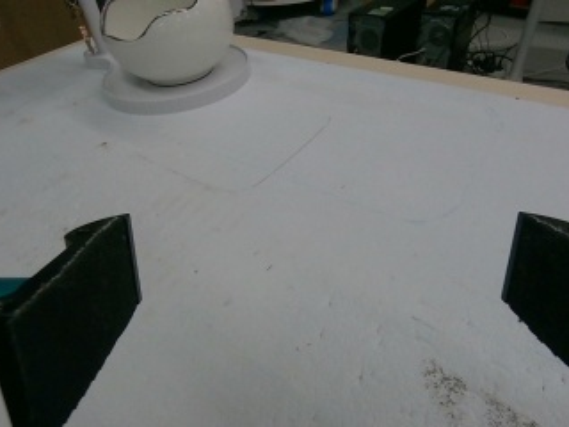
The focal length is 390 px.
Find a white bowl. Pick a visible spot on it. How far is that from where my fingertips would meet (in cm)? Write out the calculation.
Where the fingertips would meet: at (309, 235), depth ≈ 11.2 cm
White bowl: at (168, 36), depth ≈ 34.9 cm
Ahead = object depth − fingertip depth = 34.9 − 11.2 = 23.7 cm
Right of the fingertips ≈ -10.9 cm
Down from the fingertips ≈ -16.6 cm
Total distance = √(ahead² + right² + down²) = √(23.7² + (-10.9)² + (-16.6)²) = 30.9 cm
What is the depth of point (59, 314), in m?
0.065
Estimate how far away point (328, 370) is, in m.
0.180
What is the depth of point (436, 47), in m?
1.552
